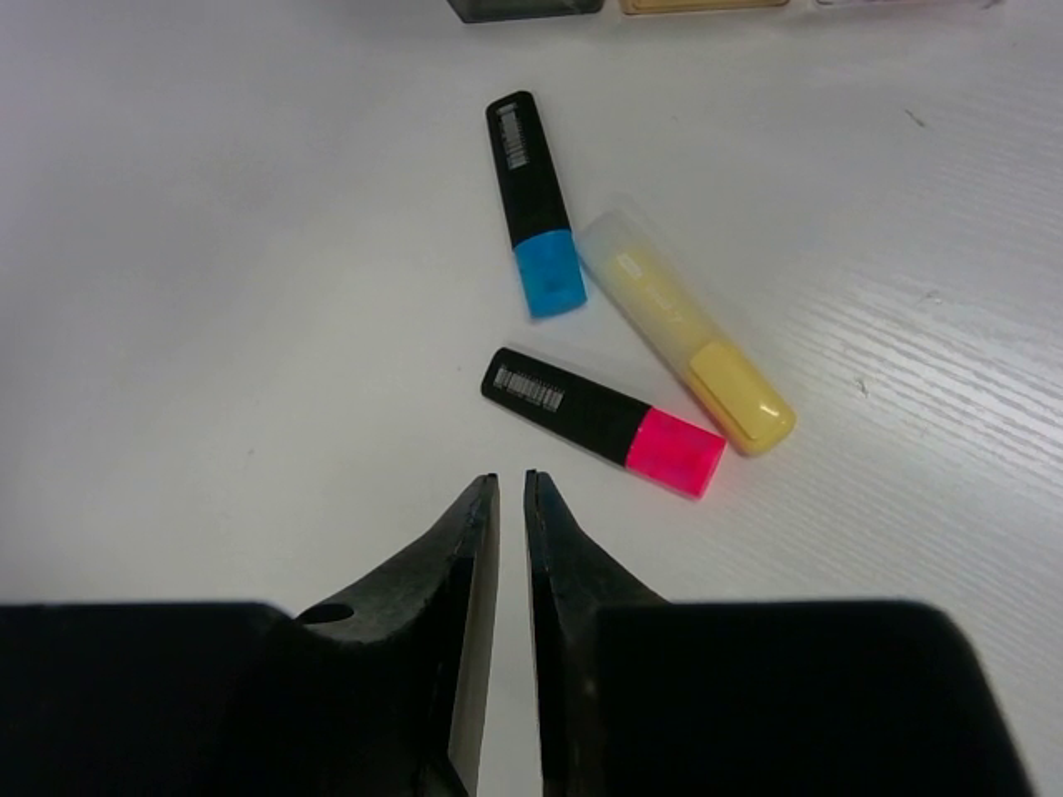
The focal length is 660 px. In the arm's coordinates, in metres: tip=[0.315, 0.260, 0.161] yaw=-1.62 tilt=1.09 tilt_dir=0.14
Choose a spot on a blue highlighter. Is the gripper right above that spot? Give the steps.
Blue highlighter: pixel (537, 220)
Spot straight below the gripper: (631, 504)
Error right in the image ~ -0.031 m
Error up in the image ~ 0.122 m
Image right, in the arm's axes = (cos(yaw), sin(yaw)) = (cos(-1.62), sin(-1.62)) = (-0.049, -0.999)
Image up, in the arm's axes = (-sin(yaw), cos(yaw)) = (0.999, -0.049)
Move = error right * image right + error up * image up = -0.031 * (-0.049, -0.999) + 0.122 * (0.999, -0.049) = (0.123, 0.025) m
Target = tip + move = (0.315, 0.260) + (0.123, 0.025) = (0.438, 0.285) m
Length of the move = sqrt(0.123**2 + 0.025**2) = 0.126 m
Lined up (within 0.02 m)? 0.126 >= 0.02, so no
